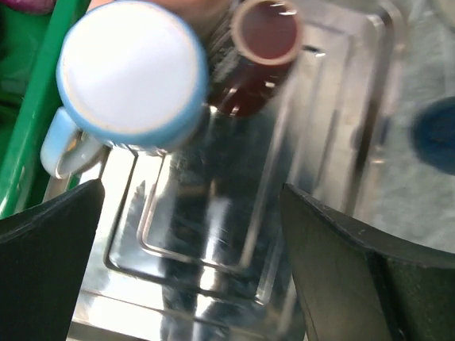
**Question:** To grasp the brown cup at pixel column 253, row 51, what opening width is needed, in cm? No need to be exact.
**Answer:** 5 cm

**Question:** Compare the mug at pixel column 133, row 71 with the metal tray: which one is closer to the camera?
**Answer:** the mug

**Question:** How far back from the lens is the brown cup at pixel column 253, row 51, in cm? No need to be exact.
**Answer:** 17 cm

